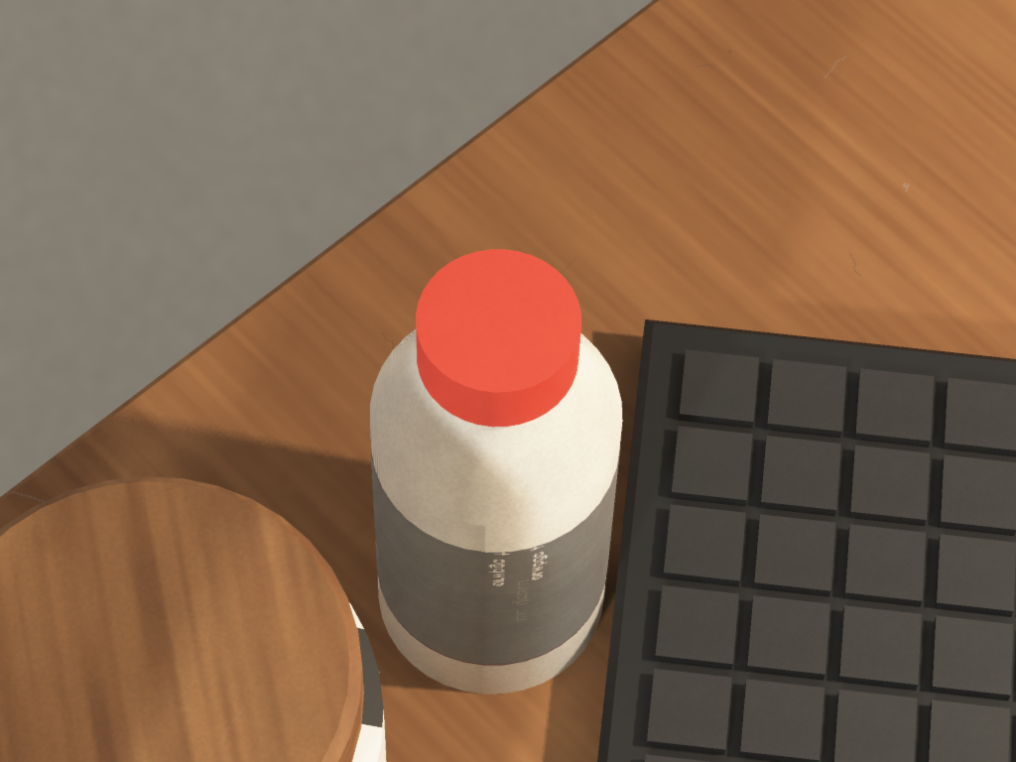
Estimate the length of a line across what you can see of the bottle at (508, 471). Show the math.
True size ≈ 4.7 cm
Opposite edges: (372, 471), (617, 471)
Size in pixels = 617 - 372 = 245 px
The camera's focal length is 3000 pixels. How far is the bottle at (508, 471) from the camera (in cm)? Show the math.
Distance from the camera = focal length · true size / size in pixels = 3000 · 4.7 / 245 = 57.6 cm
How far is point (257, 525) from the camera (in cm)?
50.0
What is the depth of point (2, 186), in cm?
151.6
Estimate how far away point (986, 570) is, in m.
0.627
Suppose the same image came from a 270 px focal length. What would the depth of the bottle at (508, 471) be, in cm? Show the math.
Distance from the camera = focal length · true size / size in pixels = 270 · 4.7 / 245 = 5.2 cm
